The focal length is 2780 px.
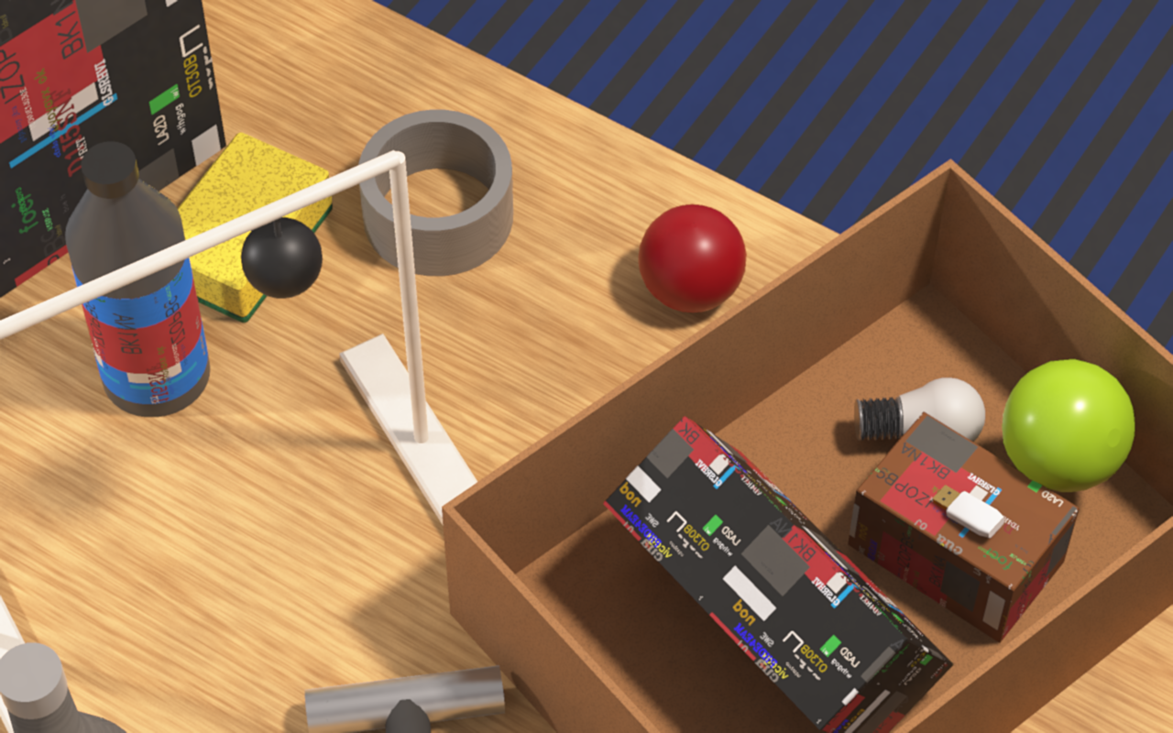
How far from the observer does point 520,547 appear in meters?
1.602

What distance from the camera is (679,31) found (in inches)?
112.18

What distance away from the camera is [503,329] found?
67.84 inches

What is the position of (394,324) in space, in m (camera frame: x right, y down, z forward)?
(-0.119, -0.026, 1.725)

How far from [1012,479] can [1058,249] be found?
1.144 m

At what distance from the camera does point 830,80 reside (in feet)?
9.231

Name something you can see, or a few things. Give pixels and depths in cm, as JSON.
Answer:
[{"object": "box", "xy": [949, 548], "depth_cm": 156.0}]

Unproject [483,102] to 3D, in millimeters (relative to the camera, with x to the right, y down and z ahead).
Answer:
(-68, -173, 1825)

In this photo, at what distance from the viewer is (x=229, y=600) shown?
63.60 inches

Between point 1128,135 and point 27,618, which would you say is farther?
point 1128,135

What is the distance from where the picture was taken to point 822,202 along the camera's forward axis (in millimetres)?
2727

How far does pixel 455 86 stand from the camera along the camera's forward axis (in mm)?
1832

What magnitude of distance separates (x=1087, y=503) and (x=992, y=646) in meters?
0.115

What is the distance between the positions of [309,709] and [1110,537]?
479 mm

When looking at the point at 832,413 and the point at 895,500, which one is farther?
the point at 832,413

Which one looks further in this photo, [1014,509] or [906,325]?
[906,325]

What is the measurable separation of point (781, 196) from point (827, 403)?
3.476ft

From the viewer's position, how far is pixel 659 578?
5.317ft
